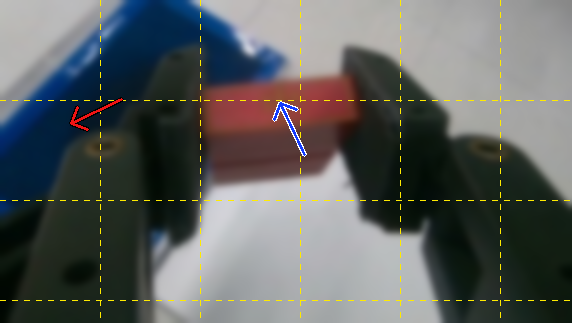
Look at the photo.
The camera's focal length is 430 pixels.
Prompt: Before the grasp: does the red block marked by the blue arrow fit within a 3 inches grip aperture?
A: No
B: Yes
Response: B

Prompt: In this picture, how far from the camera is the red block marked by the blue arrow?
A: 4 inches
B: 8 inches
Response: A

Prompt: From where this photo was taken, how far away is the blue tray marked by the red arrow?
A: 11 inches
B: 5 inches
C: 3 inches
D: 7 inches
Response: D

